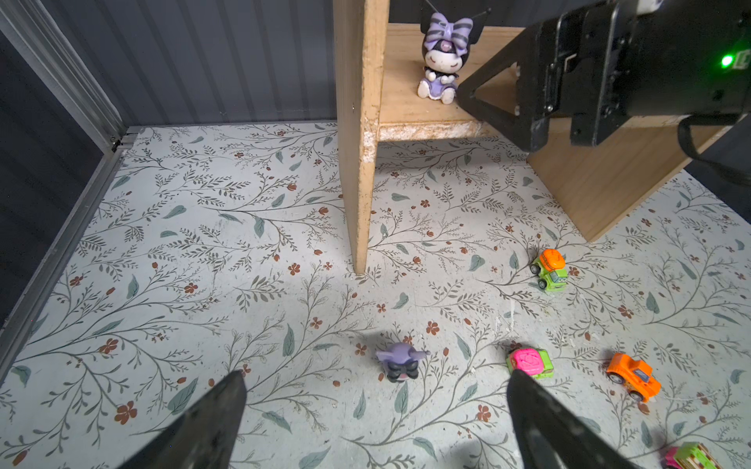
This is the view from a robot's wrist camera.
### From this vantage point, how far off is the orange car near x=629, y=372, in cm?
29.8 cm.

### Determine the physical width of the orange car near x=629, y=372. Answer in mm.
33 mm.

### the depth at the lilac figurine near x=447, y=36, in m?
0.191 m.

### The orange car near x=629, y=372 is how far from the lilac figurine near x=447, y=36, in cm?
38.2 cm.

